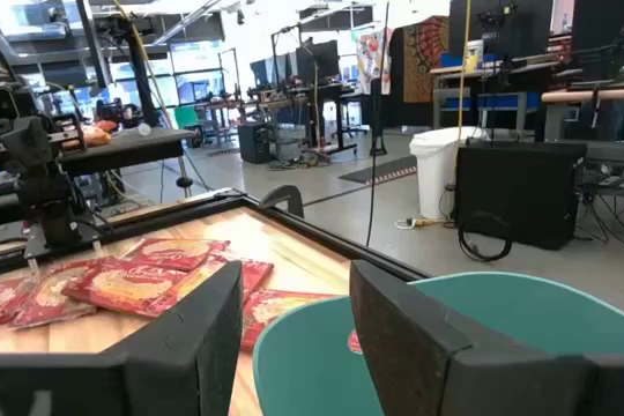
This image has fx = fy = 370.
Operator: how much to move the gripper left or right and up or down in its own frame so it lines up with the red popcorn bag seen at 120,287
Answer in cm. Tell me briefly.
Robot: Shift 20.1 cm left and 21.0 cm down.
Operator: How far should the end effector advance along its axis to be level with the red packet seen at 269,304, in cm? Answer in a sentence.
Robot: In the gripper's forward direction, the gap from the tips to the red packet seen at 269,304 measures 28.2 cm.
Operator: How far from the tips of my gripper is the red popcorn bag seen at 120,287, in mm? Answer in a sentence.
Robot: From the end effector fingertips to the red popcorn bag seen at 120,287 it is 435 mm.
